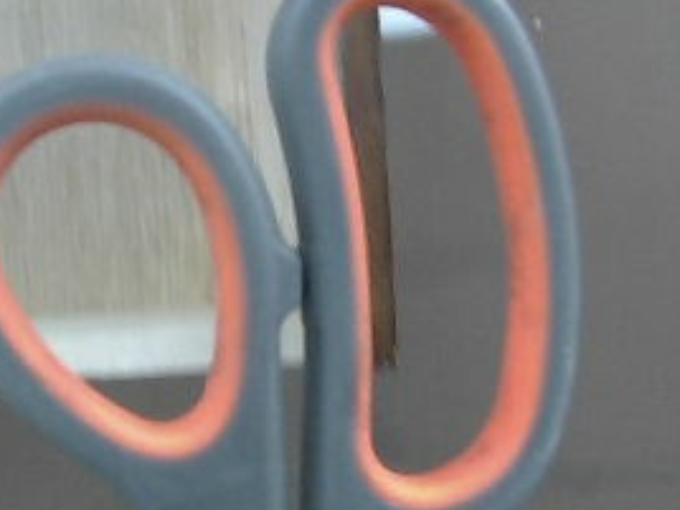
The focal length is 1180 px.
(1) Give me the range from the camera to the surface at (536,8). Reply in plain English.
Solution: The camera is separated from the surface at (536,8) by 45.1 centimetres.
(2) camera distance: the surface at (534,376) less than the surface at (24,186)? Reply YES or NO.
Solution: YES.
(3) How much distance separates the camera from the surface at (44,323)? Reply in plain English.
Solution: In camera coordinates, the surface at (44,323) has a depth of 30.3 centimetres.
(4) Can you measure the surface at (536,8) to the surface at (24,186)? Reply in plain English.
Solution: Between the surface at (536,8) and the surface at (24,186), the distance is 22.5 centimetres.
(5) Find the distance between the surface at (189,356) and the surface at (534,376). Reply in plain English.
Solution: The distance separating the surface at (189,356) and the surface at (534,376) is roughly 12.9 centimetres.
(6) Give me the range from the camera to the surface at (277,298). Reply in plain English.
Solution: The distance between the lens and the surface at (277,298) is 14.5 centimetres.
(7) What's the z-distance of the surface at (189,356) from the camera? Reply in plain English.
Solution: Along the camera's viewing axis, the surface at (189,356) is 27.1 centimetres out.
